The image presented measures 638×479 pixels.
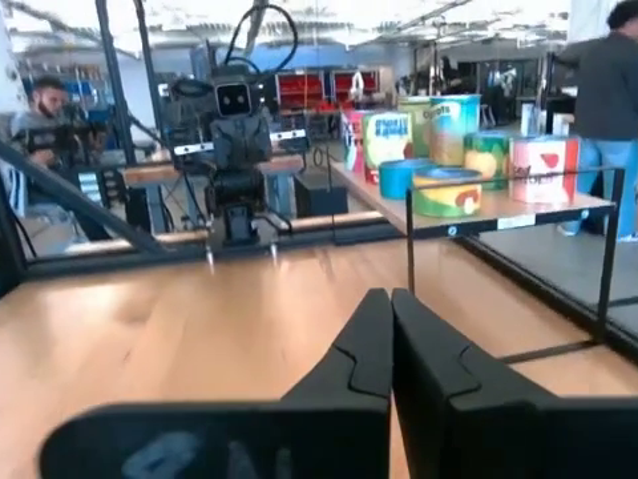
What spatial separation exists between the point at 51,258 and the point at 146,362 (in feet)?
1.45

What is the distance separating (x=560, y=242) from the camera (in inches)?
124.16

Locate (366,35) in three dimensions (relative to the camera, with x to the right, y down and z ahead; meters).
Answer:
(0.401, -1.722, 3.549)

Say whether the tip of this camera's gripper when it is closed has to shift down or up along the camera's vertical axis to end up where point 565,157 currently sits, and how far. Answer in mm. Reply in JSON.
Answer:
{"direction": "up", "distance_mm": 93}

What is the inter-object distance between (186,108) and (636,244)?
3.42 metres

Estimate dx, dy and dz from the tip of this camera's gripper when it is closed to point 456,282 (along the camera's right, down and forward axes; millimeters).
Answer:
(173, 42, 473)

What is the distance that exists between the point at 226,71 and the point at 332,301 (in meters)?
0.35

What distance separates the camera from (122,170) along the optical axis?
6.647ft

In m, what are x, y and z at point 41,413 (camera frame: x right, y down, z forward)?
(-0.246, 0.155, 0.396)

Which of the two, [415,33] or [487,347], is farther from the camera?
[415,33]

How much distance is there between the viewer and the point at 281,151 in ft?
2.10

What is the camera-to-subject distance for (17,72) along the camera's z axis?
10.311 ft

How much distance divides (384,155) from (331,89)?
10.909 ft

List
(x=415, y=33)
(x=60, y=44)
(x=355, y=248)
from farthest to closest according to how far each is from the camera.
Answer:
1. (x=415, y=33)
2. (x=60, y=44)
3. (x=355, y=248)

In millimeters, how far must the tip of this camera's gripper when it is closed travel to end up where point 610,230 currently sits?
377

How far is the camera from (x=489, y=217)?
0.36 metres

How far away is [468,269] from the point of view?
2.040ft

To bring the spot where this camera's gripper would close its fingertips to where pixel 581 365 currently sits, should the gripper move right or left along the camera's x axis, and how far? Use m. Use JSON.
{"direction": "right", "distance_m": 0.230}

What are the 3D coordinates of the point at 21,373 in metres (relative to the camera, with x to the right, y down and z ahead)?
(-0.306, 0.138, 0.461)

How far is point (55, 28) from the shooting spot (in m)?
3.08

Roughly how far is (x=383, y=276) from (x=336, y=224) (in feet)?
0.82

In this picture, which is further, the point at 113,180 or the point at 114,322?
the point at 113,180

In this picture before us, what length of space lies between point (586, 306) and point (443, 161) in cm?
25.4

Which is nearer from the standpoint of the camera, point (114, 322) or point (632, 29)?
point (114, 322)

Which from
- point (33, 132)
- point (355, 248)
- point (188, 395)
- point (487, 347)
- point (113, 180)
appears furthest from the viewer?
point (113, 180)

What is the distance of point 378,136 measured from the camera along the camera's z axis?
0.52 m

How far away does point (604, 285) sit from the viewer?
401 mm
